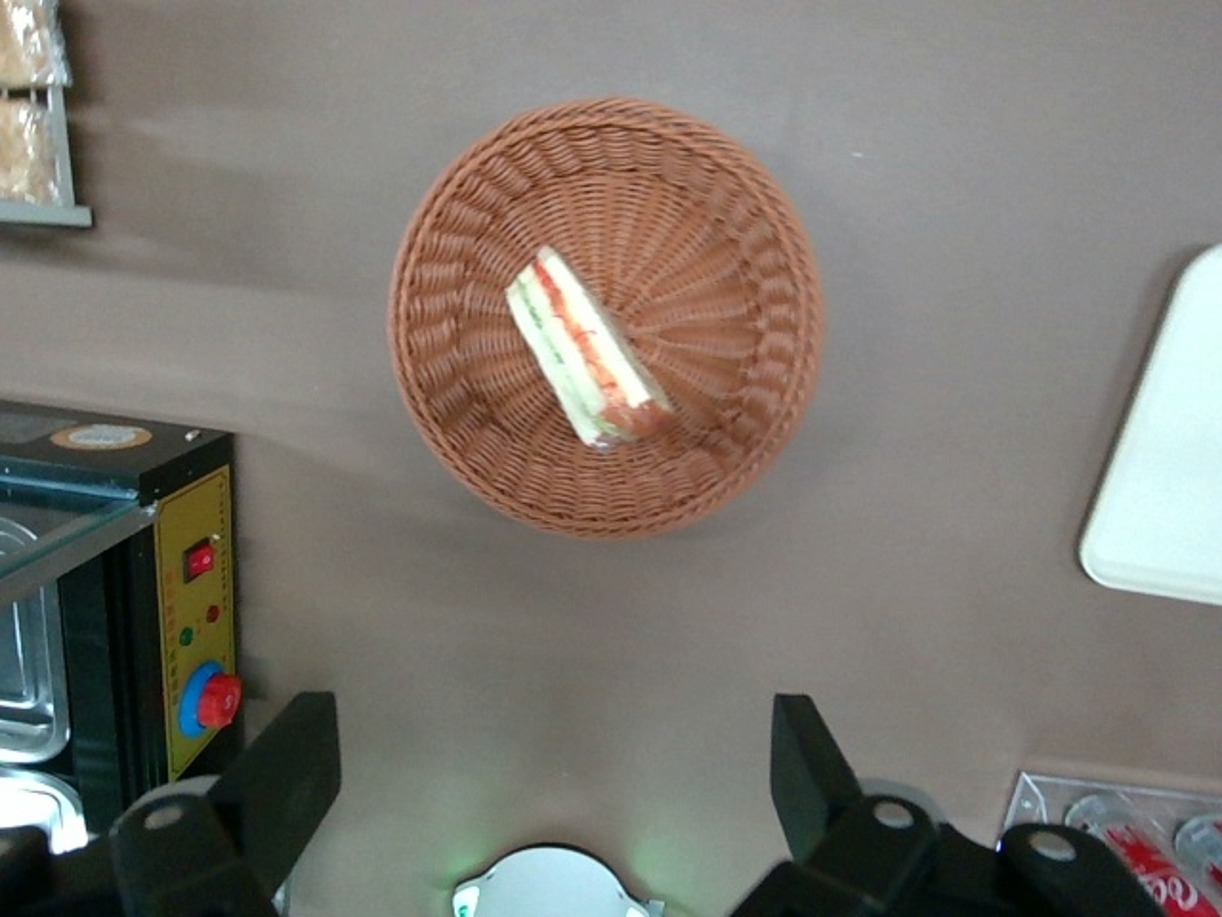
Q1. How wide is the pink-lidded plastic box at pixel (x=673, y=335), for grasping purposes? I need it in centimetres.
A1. Pink-lidded plastic box not found.

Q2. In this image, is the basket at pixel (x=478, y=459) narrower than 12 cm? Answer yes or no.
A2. No.

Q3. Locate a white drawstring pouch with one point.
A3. No white drawstring pouch in this image.

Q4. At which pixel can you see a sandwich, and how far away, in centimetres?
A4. (x=585, y=346), 46.4 cm

